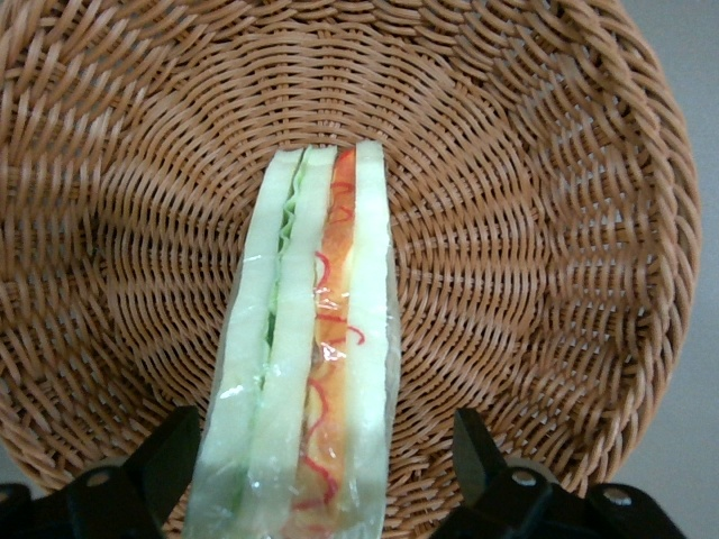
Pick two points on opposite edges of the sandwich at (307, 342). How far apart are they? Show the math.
Real size ≈ 5.5 cm
Opposite edges: (222, 334), (399, 352)
Apparent size = √((399 − 222)² + (352 − 334)²) = 178 px
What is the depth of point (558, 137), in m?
0.18
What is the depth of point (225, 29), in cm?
18.8
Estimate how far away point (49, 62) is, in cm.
16.8
